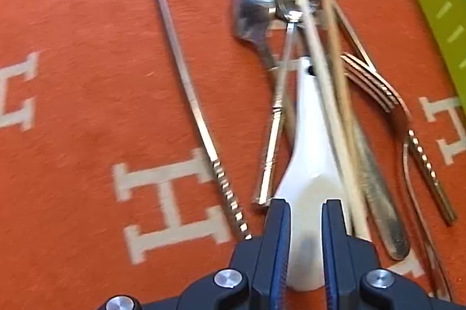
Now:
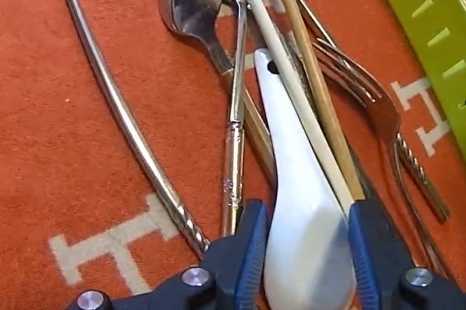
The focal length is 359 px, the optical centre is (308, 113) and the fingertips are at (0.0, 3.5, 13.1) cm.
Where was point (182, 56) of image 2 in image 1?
[240, 55]
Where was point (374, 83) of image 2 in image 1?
[391, 92]
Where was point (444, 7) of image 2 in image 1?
out of view
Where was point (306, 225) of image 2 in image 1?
[307, 185]
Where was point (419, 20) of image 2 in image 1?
[453, 45]
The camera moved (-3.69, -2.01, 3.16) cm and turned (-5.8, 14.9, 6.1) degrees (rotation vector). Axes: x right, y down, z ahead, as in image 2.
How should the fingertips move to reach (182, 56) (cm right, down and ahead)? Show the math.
In image 1: (240, 55)
Lens distortion: too large to triangulate
Depth ≈ 14.0 cm
Right of the camera ≈ -5.2 cm
Down from the camera ≈ -2.4 cm
Offset = (right, down, depth) - fingertips = (-5.2, -2.4, 14.0) - (0.0, 3.5, 13.1) = (-5.2, -5.9, 0.9) cm
Between the fingers? no
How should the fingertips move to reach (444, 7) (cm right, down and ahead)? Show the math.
In image 1: out of view, so can't triangulate
Depth ≈ 18.7 cm
Right of the camera ≈ 7.7 cm
Down from the camera ≈ -6.1 cm
Offset = (right, down, depth) - fingertips = (7.7, -6.1, 18.7) - (0.0, 3.5, 13.1) = (7.7, -9.6, 5.6) cm
Between the fingers? no
